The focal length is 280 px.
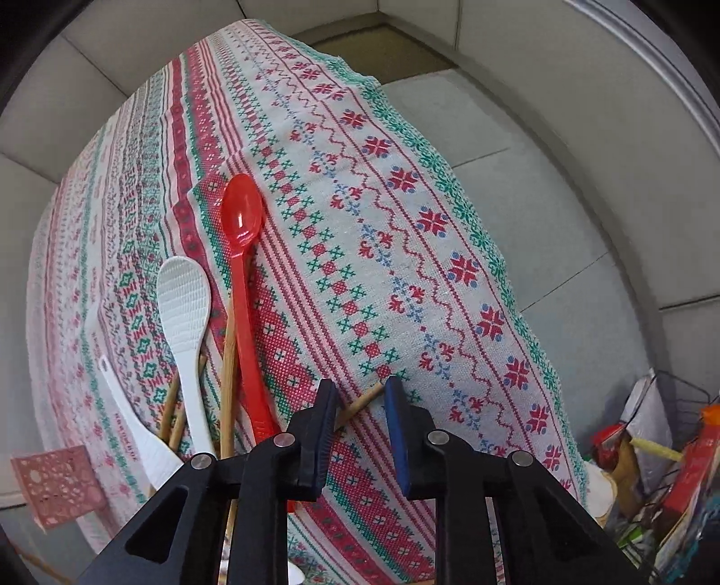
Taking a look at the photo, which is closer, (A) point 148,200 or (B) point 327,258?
(B) point 327,258

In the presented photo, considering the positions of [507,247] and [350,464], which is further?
[507,247]

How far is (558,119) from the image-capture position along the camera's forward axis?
1.097ft

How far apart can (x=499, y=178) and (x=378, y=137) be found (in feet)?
1.459

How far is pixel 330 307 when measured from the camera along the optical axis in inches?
5.25

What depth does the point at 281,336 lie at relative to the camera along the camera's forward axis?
5.32 inches

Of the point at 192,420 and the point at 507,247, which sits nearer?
the point at 192,420

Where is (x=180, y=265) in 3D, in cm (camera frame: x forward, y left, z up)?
(14.4, 11.3, 3.1)

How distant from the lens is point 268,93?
16.0 cm

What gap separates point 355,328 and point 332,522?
110 millimetres

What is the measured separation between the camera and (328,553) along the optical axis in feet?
0.395

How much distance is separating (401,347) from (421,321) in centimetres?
1.5

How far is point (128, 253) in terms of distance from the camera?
0.160 metres

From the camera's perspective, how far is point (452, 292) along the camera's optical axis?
0.126 m

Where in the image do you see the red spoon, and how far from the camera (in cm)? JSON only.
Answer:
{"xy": [241, 288], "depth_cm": 13.5}

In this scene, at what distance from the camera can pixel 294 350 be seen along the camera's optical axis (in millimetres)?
133

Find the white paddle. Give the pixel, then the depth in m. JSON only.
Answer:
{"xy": [185, 315], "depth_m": 0.140}

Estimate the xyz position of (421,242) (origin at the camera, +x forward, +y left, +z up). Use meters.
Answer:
(0.130, -0.029, 0.036)

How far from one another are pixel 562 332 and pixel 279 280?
494mm
